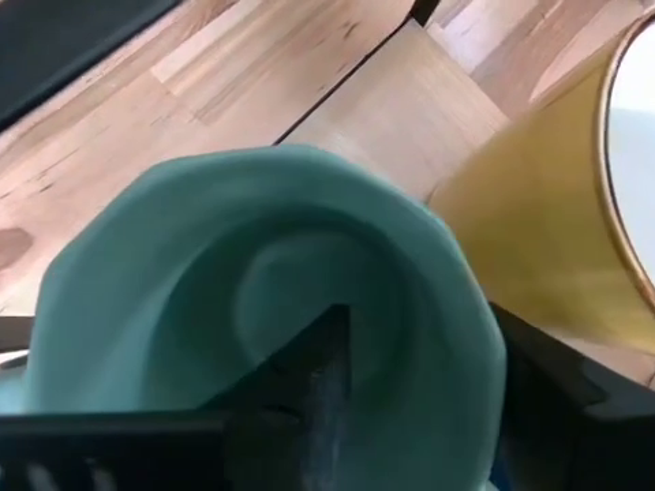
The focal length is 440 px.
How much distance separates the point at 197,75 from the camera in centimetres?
23.8

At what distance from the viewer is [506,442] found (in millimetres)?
82

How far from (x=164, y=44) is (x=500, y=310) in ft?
0.721

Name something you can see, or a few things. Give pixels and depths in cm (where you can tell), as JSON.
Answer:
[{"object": "yellow mug", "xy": [543, 205]}, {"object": "teal mug", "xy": [272, 288], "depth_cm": 12.3}]

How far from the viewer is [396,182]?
204 mm

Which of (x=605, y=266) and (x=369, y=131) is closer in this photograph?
(x=605, y=266)

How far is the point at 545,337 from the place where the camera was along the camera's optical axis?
82 millimetres

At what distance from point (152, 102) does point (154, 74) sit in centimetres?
1.5

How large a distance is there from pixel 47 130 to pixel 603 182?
233 millimetres

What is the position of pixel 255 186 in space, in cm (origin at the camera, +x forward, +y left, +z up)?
(8.7, 1.3, 1.1)

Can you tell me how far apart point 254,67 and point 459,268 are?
20.9 centimetres

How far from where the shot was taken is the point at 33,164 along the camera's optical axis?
0.712ft

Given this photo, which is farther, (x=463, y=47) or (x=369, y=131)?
(x=463, y=47)

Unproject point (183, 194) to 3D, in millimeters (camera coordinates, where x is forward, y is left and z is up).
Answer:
(83, 25, 9)

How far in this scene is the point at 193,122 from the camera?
0.235 metres

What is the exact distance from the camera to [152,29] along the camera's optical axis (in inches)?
9.29

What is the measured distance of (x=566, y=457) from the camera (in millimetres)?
62

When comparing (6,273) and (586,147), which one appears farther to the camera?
(6,273)
